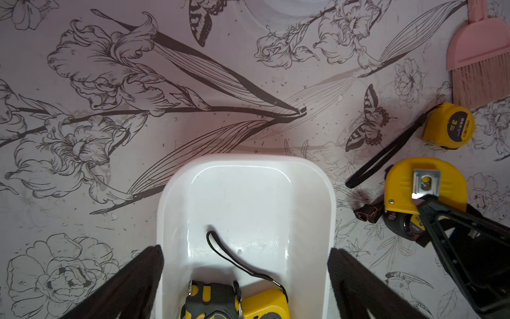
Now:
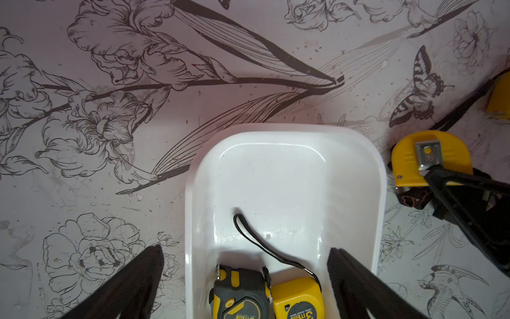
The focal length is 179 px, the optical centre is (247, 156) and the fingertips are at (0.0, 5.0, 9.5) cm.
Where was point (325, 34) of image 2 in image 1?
[290, 72]
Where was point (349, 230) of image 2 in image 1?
[310, 245]
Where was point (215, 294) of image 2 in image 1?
[187, 310]
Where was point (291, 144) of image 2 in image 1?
[260, 166]
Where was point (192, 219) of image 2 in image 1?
[164, 237]
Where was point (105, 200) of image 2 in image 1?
[78, 219]
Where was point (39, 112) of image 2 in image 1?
[12, 134]
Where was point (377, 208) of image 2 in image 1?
[329, 225]
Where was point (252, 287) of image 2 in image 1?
[222, 301]
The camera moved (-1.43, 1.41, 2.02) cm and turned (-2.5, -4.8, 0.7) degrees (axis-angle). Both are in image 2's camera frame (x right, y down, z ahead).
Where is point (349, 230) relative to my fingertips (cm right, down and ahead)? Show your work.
Match in image 1: (310, 245)
Lens distortion: small
With the camera's turn undone = (310, 245) rotated by (2.5, 4.8, -0.7) degrees = (327, 237)
Shift in x = 327 − 349 = -22 px
Pixels from centre = 327 − 247 = 80 px
Depth = (focal length × move right − pixels from centre × move ahead) ÷ shift = (179 × (-1.43) − 80 × 2.02) ÷ (-22) = (-255.97 − 161.6) ÷ (-22) = -417.57 ÷ (-22) = 19.0 cm
Right of the camera ≈ 10.8 cm
Down from the camera ≈ 7.4 cm
From the fingertips = (right, down, depth) − fingertips = (10.8, 7.4, 19.0) − (0.0, 5.0, 9.5) = (10.8, 2.4, 9.5) cm
If I closed now, would that point be between the fingertips? no
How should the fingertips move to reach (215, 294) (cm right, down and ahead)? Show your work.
Match in image 1: (187, 310)
Lens distortion: small
With the camera's turn undone = (187, 310) rotated by (2.5, 4.8, -0.7) degrees = (207, 294)
Shift in x = 207 − 215 = -8 px, too small to triangulate
Depth by eye ≈ 18.3 cm
Right of the camera ≈ -3.2 cm
Down from the camera ≈ 13.3 cm
From the fingertips = (right, down, depth) − fingertips = (-3.2, 13.3, 18.3) − (0.0, 5.0, 9.5) = (-3.2, 8.3, 8.8) cm
If I closed now, would that point be between the fingertips? no
